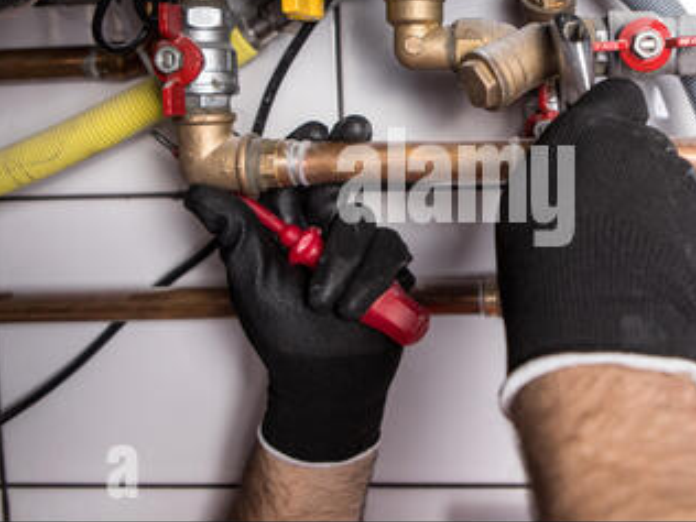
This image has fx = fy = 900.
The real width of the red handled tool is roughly 2.8 centimetres.
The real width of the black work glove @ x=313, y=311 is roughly 9.9 centimetres.
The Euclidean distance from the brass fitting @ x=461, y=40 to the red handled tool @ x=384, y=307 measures 15.4 centimetres.
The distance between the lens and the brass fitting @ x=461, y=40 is 50.4 centimetres.
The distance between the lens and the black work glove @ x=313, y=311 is 50.5 centimetres.
